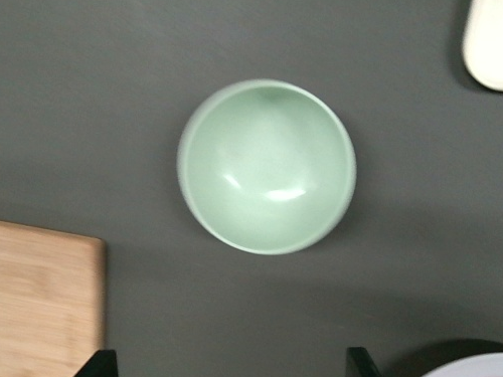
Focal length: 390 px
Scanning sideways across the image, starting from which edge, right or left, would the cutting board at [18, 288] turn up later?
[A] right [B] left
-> A
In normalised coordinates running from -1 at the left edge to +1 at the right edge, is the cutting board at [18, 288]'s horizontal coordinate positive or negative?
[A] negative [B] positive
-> A
